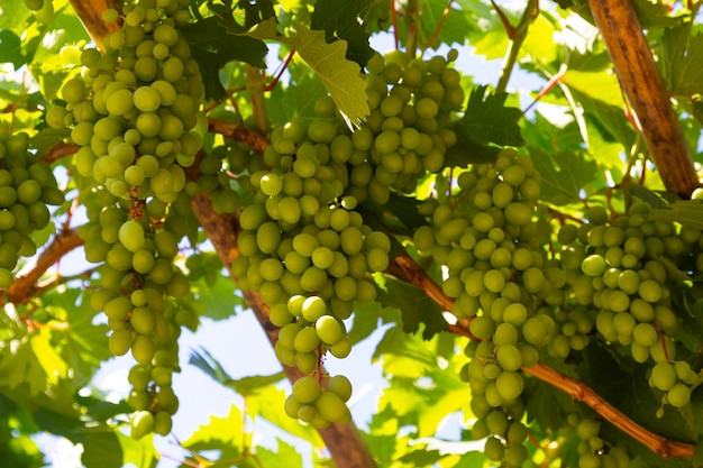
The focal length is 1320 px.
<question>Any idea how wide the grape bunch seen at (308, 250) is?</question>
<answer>4.7 inches</answer>
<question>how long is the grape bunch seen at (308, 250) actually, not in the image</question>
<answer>9.2 inches</answer>
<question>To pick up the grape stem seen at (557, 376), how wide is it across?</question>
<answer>0.4 inches</answer>
